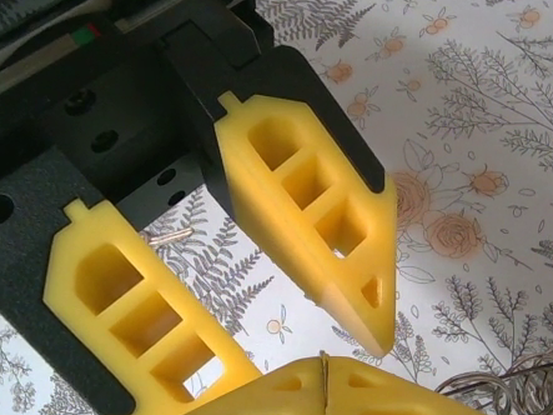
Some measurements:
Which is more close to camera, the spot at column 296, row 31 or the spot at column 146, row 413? It's the spot at column 146, row 413.
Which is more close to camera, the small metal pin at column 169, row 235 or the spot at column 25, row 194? It's the spot at column 25, row 194.
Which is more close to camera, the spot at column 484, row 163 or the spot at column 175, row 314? It's the spot at column 175, row 314.
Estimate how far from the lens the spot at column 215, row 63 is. Roughly 10.8 centimetres from the viewpoint.
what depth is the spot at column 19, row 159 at Somewhere near 10.5 centimetres.
